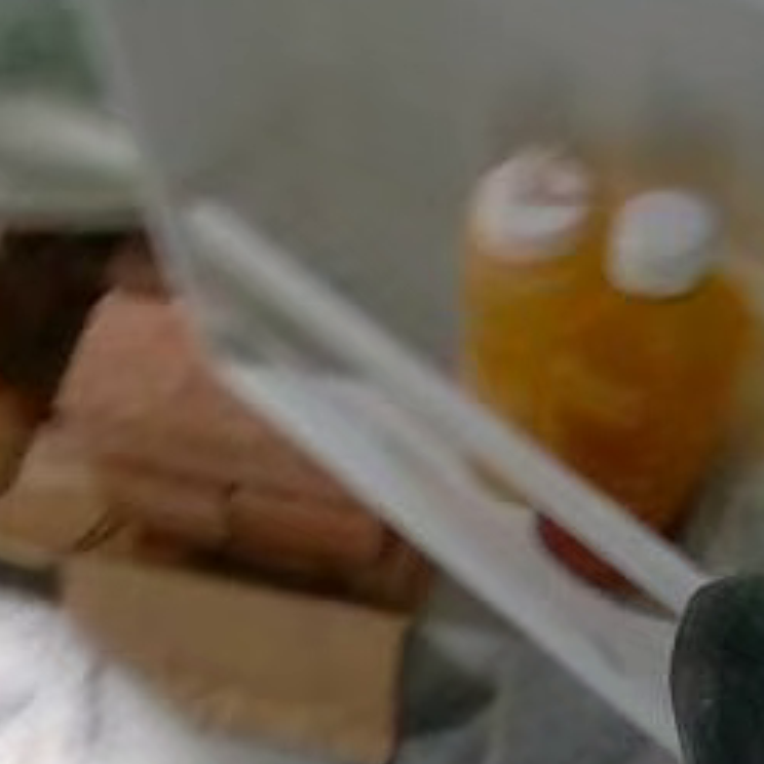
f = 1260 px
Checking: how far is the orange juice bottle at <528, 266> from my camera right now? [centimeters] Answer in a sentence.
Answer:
Measured from the camera, the orange juice bottle at <528, 266> is 41.5 centimetres away.
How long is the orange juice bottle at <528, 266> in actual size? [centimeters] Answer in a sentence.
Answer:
The object referred to as the orange juice bottle at <528, 266> is roughly 9.9 centimetres long.
